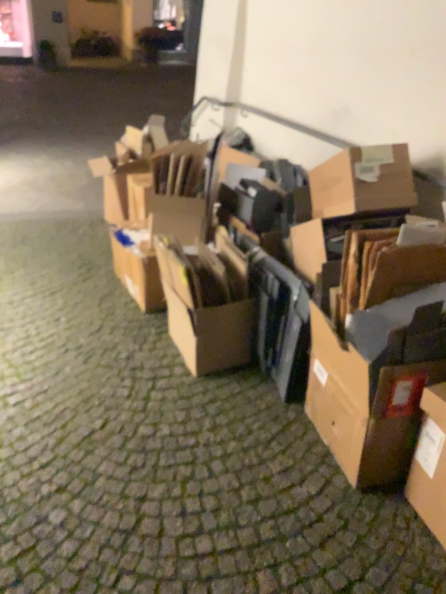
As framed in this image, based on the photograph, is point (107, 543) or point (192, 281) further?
point (192, 281)

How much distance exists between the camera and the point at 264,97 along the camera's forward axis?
3.30 meters

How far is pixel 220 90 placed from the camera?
12.5 ft

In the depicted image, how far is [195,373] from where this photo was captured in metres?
2.17

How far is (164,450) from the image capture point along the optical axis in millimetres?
1794

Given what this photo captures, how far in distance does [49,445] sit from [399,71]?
6.66ft

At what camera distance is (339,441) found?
172cm

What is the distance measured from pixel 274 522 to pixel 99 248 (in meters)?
2.38

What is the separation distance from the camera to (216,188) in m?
2.71

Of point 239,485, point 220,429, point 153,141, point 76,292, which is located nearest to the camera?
point 239,485

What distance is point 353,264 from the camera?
1564 millimetres

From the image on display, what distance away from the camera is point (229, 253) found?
2.19 m

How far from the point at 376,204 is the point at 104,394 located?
1327 mm

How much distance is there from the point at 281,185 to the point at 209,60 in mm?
1971

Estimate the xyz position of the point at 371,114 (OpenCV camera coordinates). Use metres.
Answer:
(0.69, -0.82, 2.31)

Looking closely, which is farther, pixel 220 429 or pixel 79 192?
pixel 79 192

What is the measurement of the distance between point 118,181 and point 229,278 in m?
1.74

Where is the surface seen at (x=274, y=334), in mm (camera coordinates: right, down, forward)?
(216, 181, 2072)

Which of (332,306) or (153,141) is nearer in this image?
(332,306)

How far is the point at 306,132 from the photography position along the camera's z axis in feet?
9.47

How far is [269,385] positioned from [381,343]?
2.77 feet

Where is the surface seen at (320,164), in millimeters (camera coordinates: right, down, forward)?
(405, -518, 2055)

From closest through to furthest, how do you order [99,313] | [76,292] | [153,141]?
[99,313] → [76,292] → [153,141]
